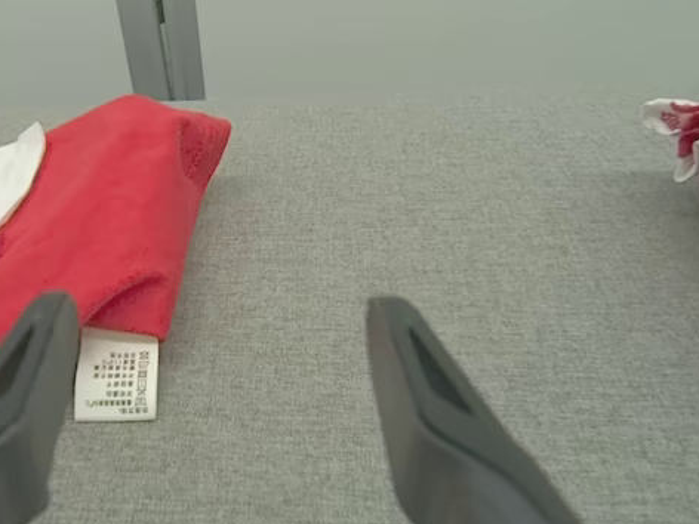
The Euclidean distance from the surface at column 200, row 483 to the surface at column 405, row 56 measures five hundred eighty-six millimetres.
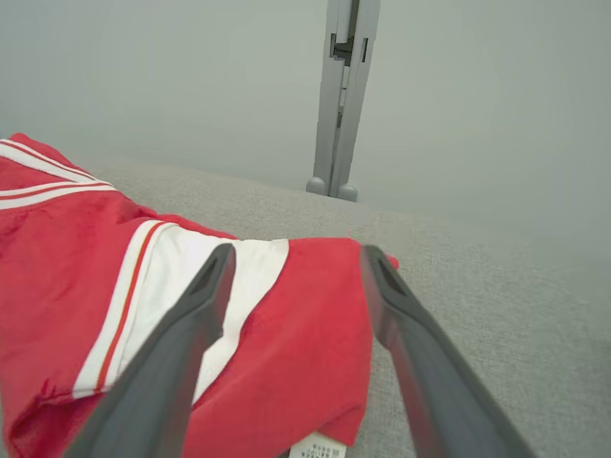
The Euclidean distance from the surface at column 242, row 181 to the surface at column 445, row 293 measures two hundred fifty-seven millimetres.
